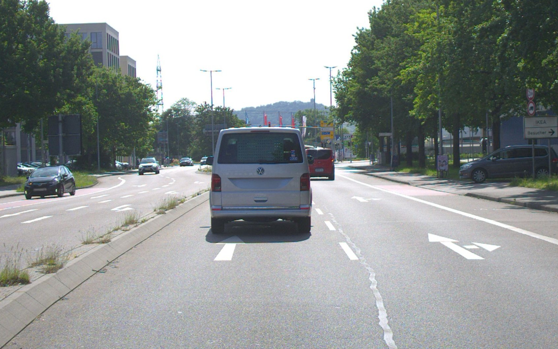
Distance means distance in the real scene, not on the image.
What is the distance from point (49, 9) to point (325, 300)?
2780 inches

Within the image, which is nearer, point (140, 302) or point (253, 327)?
point (253, 327)

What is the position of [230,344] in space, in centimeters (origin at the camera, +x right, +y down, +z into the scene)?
(-38, 131, 881)

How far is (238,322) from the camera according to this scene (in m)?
10.0

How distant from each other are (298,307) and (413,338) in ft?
6.55

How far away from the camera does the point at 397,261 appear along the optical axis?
15.4 m

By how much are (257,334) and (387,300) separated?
8.10 feet

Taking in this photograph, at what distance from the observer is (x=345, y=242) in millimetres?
18527

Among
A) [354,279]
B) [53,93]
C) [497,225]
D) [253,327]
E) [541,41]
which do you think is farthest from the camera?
[53,93]

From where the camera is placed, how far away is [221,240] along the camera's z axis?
19.3m

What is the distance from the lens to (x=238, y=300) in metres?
11.3

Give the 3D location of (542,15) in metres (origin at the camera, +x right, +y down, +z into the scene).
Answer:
(8.83, -5.28, 37.91)

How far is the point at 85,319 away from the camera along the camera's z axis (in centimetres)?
1021

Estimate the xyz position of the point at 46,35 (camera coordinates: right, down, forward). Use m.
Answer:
(-15.94, -9.48, 77.84)

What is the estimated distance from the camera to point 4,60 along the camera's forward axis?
7458 centimetres

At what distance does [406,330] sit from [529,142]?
4312 centimetres

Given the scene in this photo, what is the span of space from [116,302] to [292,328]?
2.37 metres

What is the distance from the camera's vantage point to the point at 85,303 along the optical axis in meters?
11.1

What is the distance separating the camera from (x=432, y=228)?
70.8 feet

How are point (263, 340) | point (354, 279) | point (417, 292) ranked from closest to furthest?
point (263, 340) < point (417, 292) < point (354, 279)

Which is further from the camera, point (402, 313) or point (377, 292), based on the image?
point (377, 292)

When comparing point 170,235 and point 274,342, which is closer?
point 274,342

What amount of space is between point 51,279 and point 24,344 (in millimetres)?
2715
